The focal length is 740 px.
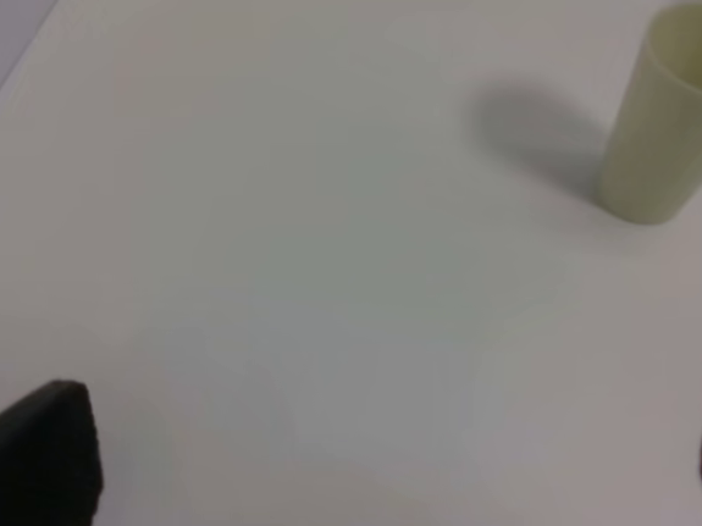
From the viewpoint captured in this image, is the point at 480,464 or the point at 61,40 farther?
the point at 61,40

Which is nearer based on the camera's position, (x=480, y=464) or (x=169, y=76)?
(x=480, y=464)

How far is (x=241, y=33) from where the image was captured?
0.57 m

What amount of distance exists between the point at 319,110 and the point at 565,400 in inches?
10.17

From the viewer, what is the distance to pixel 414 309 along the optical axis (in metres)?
0.41

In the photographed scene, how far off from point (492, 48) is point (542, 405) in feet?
1.00

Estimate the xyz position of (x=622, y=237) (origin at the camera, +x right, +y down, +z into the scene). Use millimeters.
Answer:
(163, -16, 451)

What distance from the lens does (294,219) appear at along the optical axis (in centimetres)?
45.1

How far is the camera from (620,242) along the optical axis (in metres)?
0.45

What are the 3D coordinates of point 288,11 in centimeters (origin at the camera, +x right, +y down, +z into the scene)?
(-5.0, -20.1, 59.1)

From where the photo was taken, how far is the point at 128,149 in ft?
1.59

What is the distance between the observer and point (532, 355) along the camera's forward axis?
1.297 feet

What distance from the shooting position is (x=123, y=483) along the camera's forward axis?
0.34m

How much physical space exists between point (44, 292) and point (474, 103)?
30.9 cm

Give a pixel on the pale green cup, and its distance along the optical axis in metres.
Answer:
(673, 114), 0.376 metres

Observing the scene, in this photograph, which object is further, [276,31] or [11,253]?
[276,31]

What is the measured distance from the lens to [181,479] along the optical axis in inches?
13.58

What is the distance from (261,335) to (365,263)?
0.250ft
